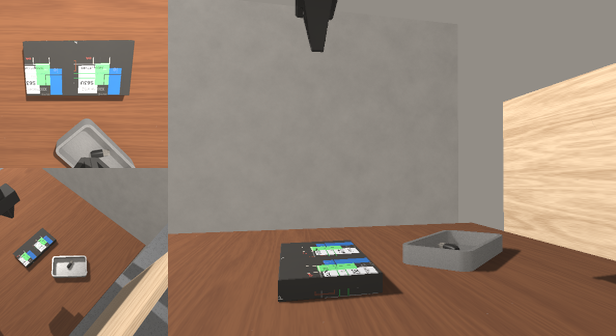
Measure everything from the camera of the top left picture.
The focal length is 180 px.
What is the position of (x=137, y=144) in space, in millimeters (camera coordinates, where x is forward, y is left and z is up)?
(420, -122, -138)

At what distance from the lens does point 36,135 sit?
0.394m

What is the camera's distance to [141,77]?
37.2cm

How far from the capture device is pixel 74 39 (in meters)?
0.339

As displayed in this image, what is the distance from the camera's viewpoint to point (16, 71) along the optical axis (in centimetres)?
34.8

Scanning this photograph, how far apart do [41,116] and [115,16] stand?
0.251 meters

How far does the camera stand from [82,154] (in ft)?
1.357

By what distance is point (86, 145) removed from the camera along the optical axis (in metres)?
0.408

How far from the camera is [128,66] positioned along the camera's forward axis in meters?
0.341

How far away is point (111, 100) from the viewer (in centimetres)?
38.2

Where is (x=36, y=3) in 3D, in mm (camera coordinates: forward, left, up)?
(314, 87, 147)

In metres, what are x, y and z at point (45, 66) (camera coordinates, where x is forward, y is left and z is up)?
(0.327, 0.073, 0.033)

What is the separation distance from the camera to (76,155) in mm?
414
